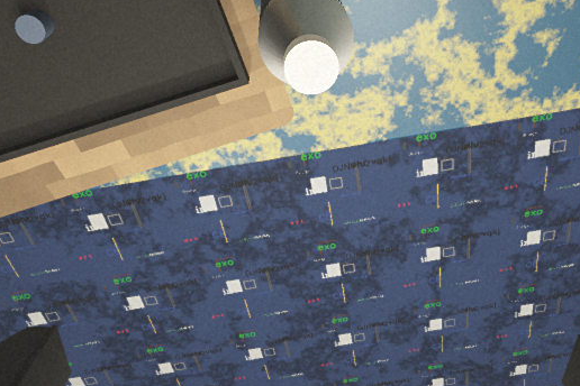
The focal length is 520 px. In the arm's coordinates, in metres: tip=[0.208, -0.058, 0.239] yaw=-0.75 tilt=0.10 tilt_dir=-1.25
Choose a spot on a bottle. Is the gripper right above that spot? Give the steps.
Bottle: at (304, 28)
Going straight down, the gripper lands at: (289, 57)
Offset right in the image ≈ 0.009 m
Offset up in the image ≈ 0.010 m
Image right, in the arm's axes = (cos(yaw), sin(yaw)) = (cos(-0.75), sin(-0.75)) = (0.732, -0.682)
Image up, in the arm's axes = (-sin(yaw), cos(yaw)) = (0.682, 0.732)
Move = offset right × image right + offset up × image up = 0.009 × (0.732, -0.682) + 0.010 × (0.682, 0.732) = (0.013, 0.001) m
New position = tip + move = (0.208, -0.058) + (0.013, 0.001) = (0.221, -0.057) m
Distance to move = √(0.013² + 0.001²) = 0.013 m
Lined up (within 0.02 m)? 0.013 < 0.02, so yes
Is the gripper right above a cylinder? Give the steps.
Cylinder: at (34, 26)
Going straight down, the gripper lands at: (289, 57)
Offset right in the image ≈ -0.194 m
Offset up in the image ≈ -0.021 m, ignoring height (the point only appears above the landing spot because of the viewpoint)
Image right, in the arm's axes = (cos(yaw), sin(yaw)) = (cos(-0.75), sin(-0.75)) = (0.732, -0.682)
Image up, in the arm's axes = (-sin(yaw), cos(yaw)) = (0.682, 0.732)
Move = offset right × image right + offset up × image up = -0.194 × (0.732, -0.682) + (-0.021) × (0.682, 0.732) = (-0.156, 0.117) m
New position = tip + move = (0.208, -0.058) + (-0.156, 0.117) = (0.052, 0.059) m
Distance to move = √((-0.156)² + 0.117²) = 0.195 m
Lined up (within 0.02 m)? 0.195 ≥ 0.02, so no
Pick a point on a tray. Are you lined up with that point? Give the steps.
Tray: at (100, 45)
Going straight down, the gripper lands at: (289, 57)
Offset right in the image ≈ -0.153 m
Offset up in the image ≈ -0.041 m, ignoring height (the point only appears above the landing spot because of the viewpoint)
Image right, in the arm's axes = (cos(yaw), sin(yaw)) = (cos(-0.75), sin(-0.75)) = (0.732, -0.682)
Image up, in the arm's axes = (-sin(yaw), cos(yaw)) = (0.682, 0.732)
Move = offset right × image right + offset up × image up = -0.153 × (0.732, -0.682) + (-0.041) × (0.682, 0.732) = (-0.140, 0.074) m
New position = tip + move = (0.208, -0.058) + (-0.140, 0.074) = (0.068, 0.016) m
Distance to move = √((-0.140)² + 0.074²) = 0.158 m
Lined up (within 0.02 m)? 0.158 ≥ 0.02, so no
